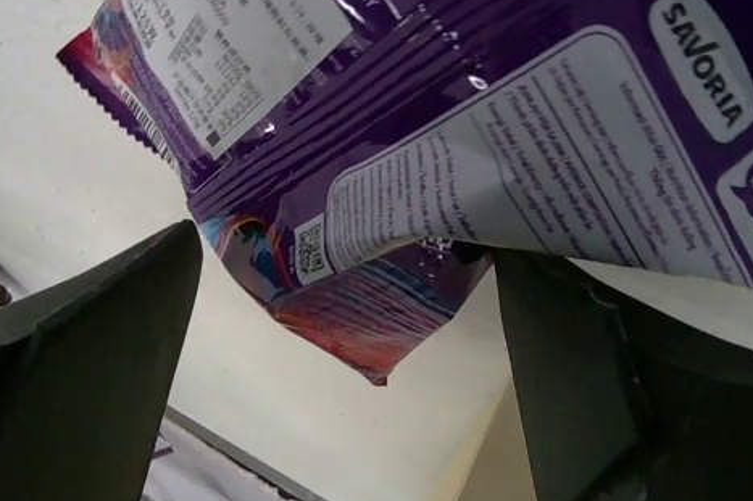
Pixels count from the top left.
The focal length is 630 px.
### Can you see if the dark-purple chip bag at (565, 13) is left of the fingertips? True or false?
False.

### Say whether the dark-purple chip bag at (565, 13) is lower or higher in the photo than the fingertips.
Higher.

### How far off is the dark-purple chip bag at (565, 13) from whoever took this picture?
7.3 centimetres.

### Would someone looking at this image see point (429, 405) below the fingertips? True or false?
True.

